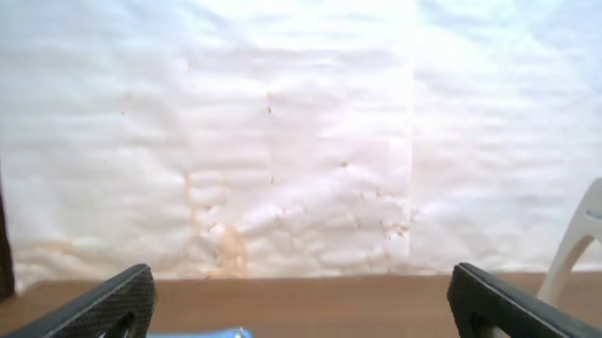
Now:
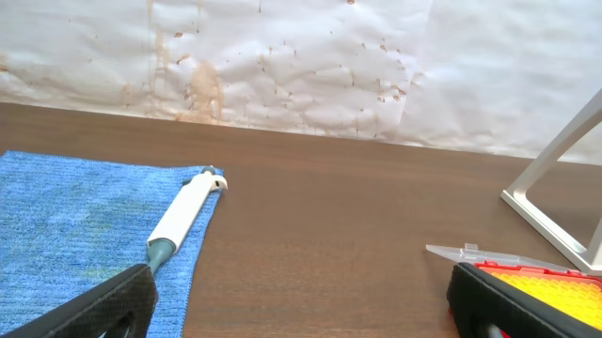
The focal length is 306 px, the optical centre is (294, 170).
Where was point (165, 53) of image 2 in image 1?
[197, 224]
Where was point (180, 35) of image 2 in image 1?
[209, 208]
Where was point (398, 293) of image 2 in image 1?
out of view
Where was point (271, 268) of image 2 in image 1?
out of view
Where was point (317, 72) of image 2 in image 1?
[326, 222]
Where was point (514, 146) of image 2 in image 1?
[526, 262]
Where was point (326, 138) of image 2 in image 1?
[343, 278]
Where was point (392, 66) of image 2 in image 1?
[390, 208]
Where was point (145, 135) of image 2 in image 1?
[181, 299]
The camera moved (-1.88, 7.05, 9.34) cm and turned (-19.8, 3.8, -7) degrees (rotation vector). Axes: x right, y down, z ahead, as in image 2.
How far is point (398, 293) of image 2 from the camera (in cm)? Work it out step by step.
In image 1: out of view, so can't triangulate
Depth: about 30.7 cm
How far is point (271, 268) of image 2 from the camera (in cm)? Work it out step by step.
In image 1: out of view, so can't triangulate
Depth: about 31.3 cm
